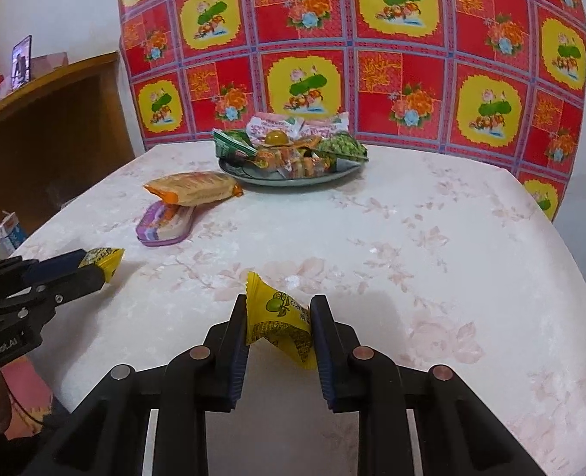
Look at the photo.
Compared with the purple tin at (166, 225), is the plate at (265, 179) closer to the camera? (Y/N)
N
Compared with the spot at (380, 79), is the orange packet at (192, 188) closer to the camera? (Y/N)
Y
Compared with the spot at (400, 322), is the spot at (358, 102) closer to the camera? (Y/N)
N
